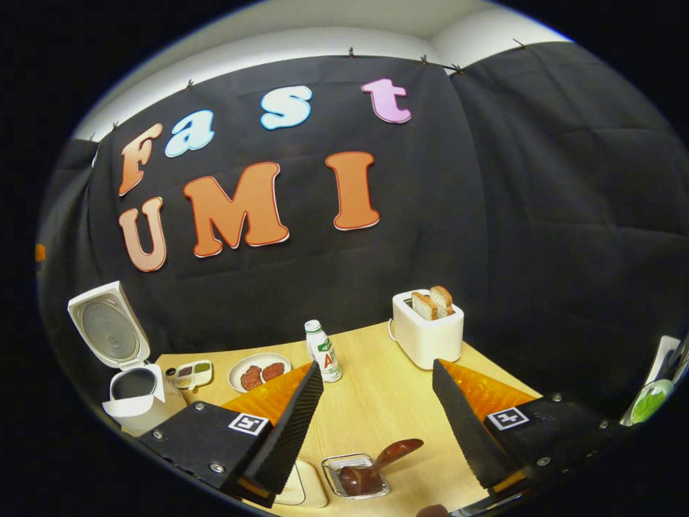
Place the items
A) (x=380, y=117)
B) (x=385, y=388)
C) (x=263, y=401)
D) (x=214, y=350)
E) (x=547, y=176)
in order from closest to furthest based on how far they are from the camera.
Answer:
(x=263, y=401), (x=385, y=388), (x=547, y=176), (x=380, y=117), (x=214, y=350)

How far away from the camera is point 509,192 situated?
0.71m

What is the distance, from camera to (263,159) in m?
0.70

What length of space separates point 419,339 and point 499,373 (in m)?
0.22

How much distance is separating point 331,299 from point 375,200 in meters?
0.44

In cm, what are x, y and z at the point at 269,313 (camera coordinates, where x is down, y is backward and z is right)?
(23.3, -81.7, -28.9)

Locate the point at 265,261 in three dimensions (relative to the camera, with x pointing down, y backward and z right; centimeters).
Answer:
(0.9, -77.7, -27.8)

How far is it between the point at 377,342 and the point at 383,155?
73.8cm

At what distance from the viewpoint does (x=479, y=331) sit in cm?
95.7

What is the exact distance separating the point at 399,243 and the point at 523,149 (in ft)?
2.23

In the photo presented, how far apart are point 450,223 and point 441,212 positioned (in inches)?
2.67

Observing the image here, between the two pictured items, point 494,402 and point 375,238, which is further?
point 375,238

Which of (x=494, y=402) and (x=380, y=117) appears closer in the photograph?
(x=494, y=402)

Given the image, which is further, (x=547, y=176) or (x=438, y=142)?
(x=438, y=142)

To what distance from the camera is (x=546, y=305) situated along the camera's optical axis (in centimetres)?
59.6

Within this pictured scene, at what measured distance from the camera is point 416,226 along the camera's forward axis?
2.766 ft

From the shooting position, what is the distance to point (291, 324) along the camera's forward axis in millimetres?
841

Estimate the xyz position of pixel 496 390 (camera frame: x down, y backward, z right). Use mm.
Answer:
(79, -80, 76)

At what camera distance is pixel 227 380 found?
1.786 ft

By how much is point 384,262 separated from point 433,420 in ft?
2.10

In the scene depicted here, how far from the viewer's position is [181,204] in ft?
2.20

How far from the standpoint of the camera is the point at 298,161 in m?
0.72

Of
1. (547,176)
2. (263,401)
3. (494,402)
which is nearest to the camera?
(494,402)
